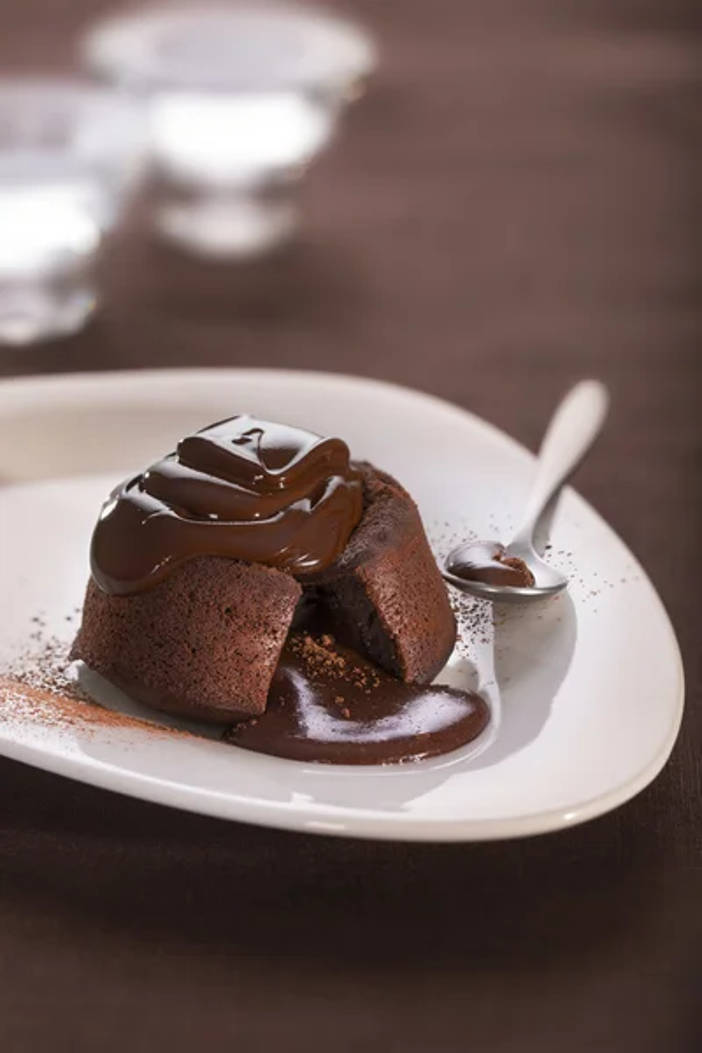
The estimated length of the chocolate sauce drip located at 229,504 is 2.0in.
In the comparison between the spoon handle and the chocolate lava cake located at 255,571, the closer to the camera is the chocolate lava cake.
In this image, the depth of the chocolate sauce drip located at 229,504 is roughly 17.2in.
Width-wise, the spoon handle comes in at 0.4in.
